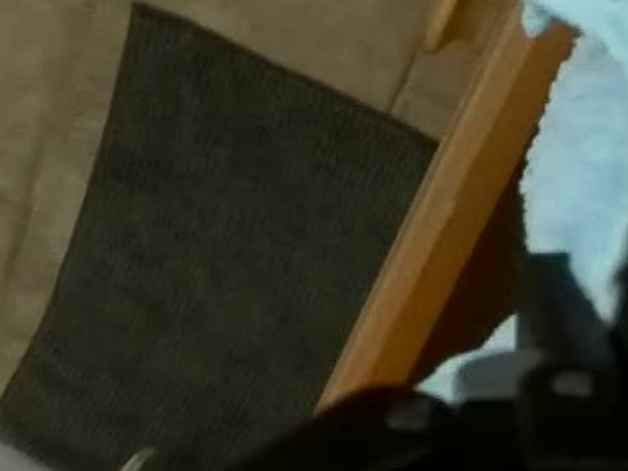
the spot at <26, 228> range from camera: 4 feet
the spot at <281, 354> distance from lens: 4 feet
true distance the spot at <423, 118> to the spot at <138, 137>: 1 foot
depth at the spot at <423, 118>: 4 feet
real distance the spot at <39, 395> to the spot at <281, 354>: 1 foot
the spot at <154, 97> range from camera: 4 feet
further back: the spot at <138, 137> or the spot at <39, 395>: The spot at <39, 395>
